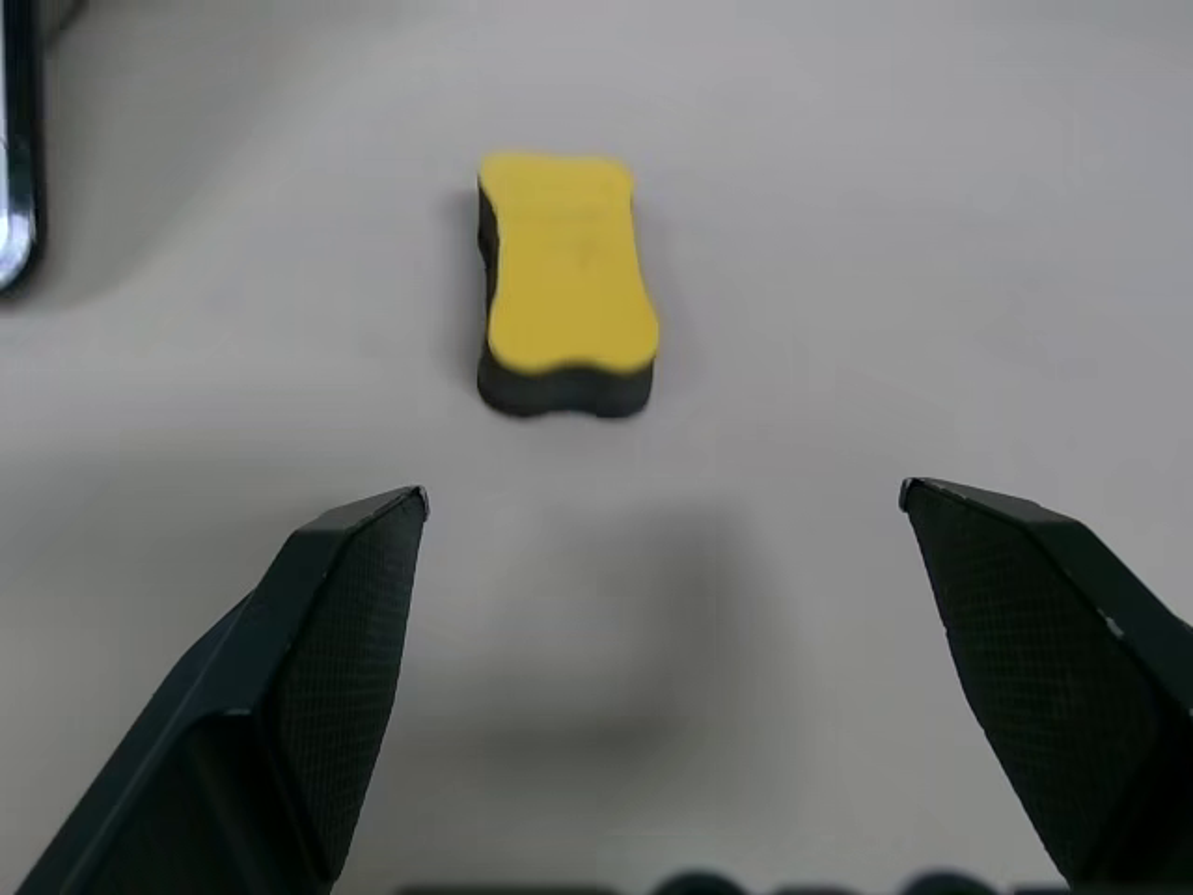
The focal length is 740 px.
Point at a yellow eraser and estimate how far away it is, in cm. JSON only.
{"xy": [573, 325], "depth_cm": 14.3}
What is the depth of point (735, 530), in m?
0.147
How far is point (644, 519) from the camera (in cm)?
14.7
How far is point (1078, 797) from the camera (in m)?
0.067
